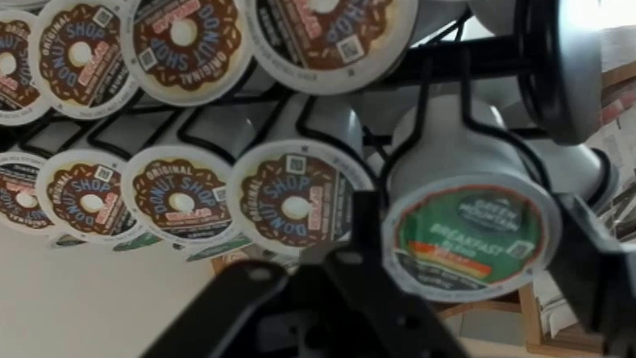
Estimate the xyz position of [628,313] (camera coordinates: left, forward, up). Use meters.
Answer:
(-0.055, 0.102, -0.024)

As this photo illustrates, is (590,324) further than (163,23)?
No

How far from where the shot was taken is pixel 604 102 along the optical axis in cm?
34.0

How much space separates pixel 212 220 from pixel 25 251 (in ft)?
0.710

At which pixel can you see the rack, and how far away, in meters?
(563, 43), 0.175 meters

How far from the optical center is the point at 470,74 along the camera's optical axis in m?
0.184

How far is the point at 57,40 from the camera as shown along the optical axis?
9.16 inches

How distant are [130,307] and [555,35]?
37.6 centimetres

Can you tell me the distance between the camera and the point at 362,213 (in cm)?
14.7

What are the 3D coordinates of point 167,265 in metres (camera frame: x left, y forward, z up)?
(0.118, 0.478, -0.068)

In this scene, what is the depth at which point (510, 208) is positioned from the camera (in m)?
0.143

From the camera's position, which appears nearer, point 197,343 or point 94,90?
point 197,343

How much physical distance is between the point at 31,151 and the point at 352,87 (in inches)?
7.26

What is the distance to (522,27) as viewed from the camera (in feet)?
0.588

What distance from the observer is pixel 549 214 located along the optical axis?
143 mm

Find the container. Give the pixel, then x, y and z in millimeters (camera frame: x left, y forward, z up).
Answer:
(475, 241), at (-40, 147, -16)

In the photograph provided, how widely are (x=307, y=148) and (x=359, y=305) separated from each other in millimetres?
87

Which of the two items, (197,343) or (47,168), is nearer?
(197,343)

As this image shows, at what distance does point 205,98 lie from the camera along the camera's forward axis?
0.195 meters
